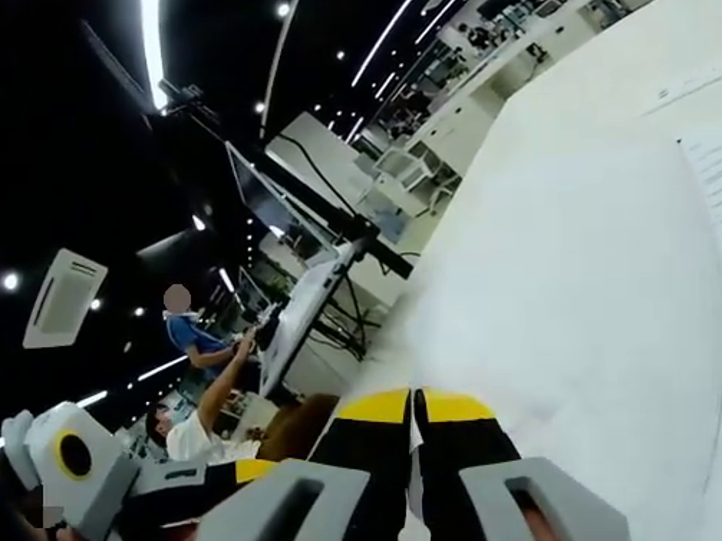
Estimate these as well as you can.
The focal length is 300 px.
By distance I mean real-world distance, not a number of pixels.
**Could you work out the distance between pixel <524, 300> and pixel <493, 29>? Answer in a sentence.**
I'd say 567 centimeters.

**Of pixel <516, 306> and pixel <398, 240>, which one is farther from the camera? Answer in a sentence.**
Pixel <398, 240> is more distant.

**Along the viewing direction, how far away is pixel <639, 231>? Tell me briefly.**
About 15 centimeters.

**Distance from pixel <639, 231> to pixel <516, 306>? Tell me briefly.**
About 13 centimeters, straight-line.

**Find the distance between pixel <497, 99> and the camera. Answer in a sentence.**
I'd say 220 centimeters.

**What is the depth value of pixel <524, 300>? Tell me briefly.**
Roughly 24 centimeters from the viewpoint.

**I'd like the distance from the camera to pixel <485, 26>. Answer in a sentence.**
It's roughly 364 centimeters from the lens.

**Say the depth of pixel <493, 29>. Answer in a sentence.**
I'd say 358 centimeters.

